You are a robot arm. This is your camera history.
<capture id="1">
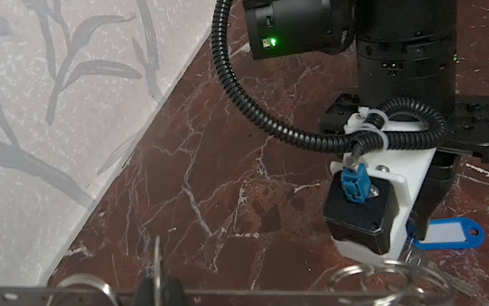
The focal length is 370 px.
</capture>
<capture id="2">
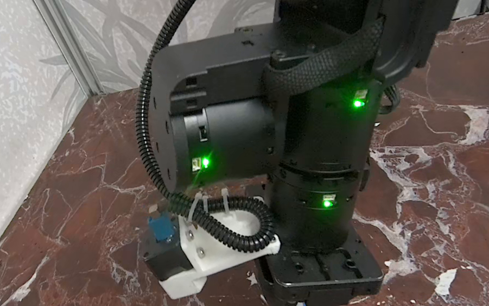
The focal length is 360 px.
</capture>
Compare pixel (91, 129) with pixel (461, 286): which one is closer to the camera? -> Pixel (461, 286)
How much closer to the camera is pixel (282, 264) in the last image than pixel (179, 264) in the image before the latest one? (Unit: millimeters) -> 200 mm
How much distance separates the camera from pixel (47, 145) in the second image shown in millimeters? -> 644 mm
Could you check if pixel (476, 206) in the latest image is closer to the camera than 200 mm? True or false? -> False
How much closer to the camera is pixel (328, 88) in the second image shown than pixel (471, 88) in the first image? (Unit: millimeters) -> 197 mm
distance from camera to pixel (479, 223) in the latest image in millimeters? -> 375 mm
